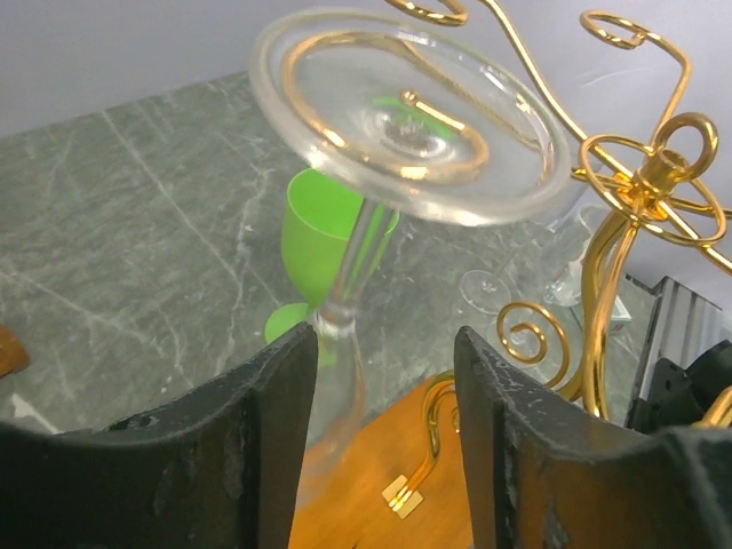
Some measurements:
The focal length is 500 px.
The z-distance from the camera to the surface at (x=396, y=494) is 0.373 metres.
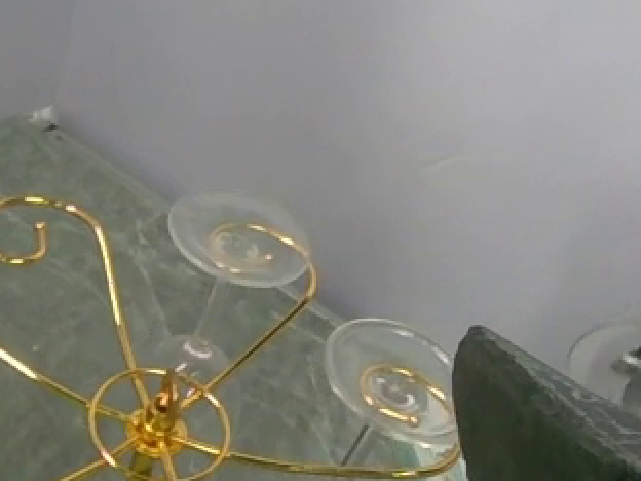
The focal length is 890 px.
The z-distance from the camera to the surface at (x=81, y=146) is 1.027 metres.
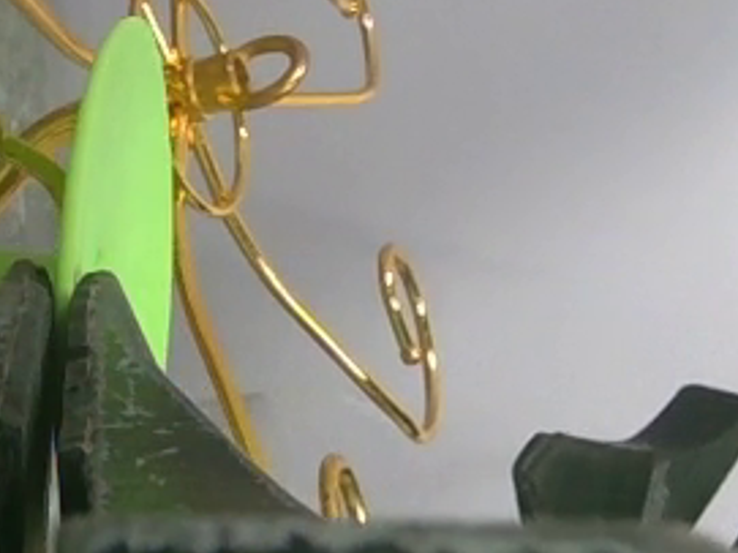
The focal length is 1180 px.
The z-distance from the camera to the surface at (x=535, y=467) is 0.285 metres.
